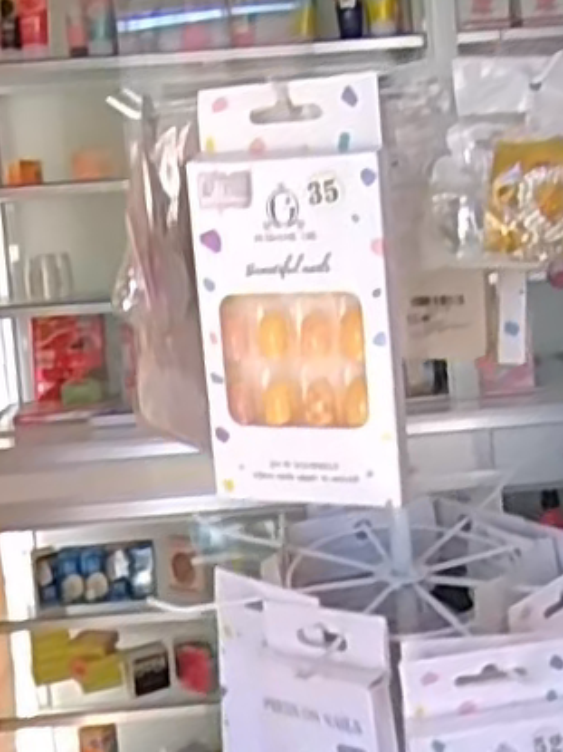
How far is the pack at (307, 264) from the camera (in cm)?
35.0
